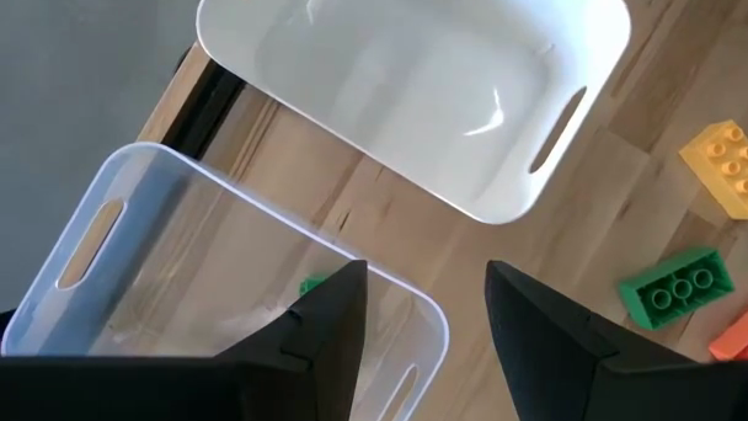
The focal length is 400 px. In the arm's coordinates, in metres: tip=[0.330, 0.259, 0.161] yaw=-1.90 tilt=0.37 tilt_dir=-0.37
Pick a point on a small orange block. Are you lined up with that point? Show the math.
Small orange block: at (722, 158)
Where the gripper would land: (408, 245)
Error right in the picture ≈ 0.216 m
Error up in the picture ≈ 0.059 m
Picture right, in the arm's axes = (cos(yaw), sin(yaw)) = (cos(-1.90), sin(-1.90)) = (-0.323, -0.946)
Picture up, in the arm's axes = (-sin(yaw), cos(yaw)) = (0.946, -0.323)
Move = error right × picture right + error up × picture up = 0.216 × (-0.323, -0.946) + 0.059 × (0.946, -0.323) = (-0.014, -0.223) m
New position = tip + move = (0.330, 0.259) + (-0.014, -0.223) = (0.316, 0.036) m
Distance to move = √((-0.014)² + (-0.223)²) = 0.223 m
Lined up (within 0.02 m)? 0.223 ≥ 0.02, so no
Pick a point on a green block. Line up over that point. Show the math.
Green block: at (687, 281)
Where the gripper would land: (408, 245)
Error right in the picture ≈ 0.191 m
Error up in the picture ≈ -0.026 m
Picture right, in the arm's axes = (cos(yaw), sin(yaw)) = (cos(-1.90), sin(-1.90)) = (-0.323, -0.946)
Picture up, in the arm's axes = (-sin(yaw), cos(yaw)) = (0.946, -0.323)
Move = error right × picture right + error up × picture up = 0.191 × (-0.323, -0.946) + (-0.026) × (0.946, -0.323) = (-0.086, -0.172) m
New position = tip + move = (0.330, 0.259) + (-0.086, -0.172) = (0.244, 0.087) m
Distance to move = √((-0.086)² + (-0.172)²) = 0.192 m
Already lined up (within 0.02 m)? 0.192 ≥ 0.02, so no
